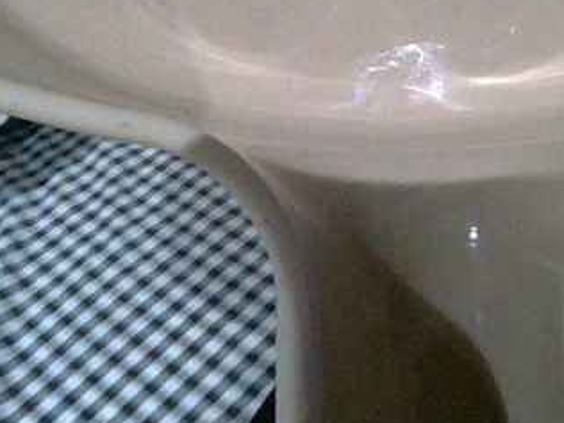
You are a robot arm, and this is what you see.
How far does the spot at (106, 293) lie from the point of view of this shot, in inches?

20.7 in.

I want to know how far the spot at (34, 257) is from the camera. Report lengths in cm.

56.4 cm.

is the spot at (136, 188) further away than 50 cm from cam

Yes.

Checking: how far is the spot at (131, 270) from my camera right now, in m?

0.543 m.

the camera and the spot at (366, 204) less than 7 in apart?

Yes.

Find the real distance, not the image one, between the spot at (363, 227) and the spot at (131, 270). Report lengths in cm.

47.4 cm.

